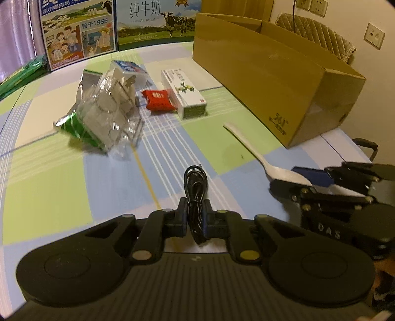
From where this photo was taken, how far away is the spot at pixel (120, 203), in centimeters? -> Looks like 17.5 centimeters.
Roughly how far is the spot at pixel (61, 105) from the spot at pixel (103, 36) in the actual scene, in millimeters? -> Looks like 274 millimeters.
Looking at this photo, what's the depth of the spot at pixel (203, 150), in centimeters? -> That's 23.2 centimeters.
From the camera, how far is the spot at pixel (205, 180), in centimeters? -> About 17.7 centimeters from the camera.
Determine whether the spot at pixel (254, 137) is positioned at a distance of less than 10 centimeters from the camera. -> no
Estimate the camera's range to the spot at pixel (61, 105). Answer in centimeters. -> 27.4 centimeters, roughly.
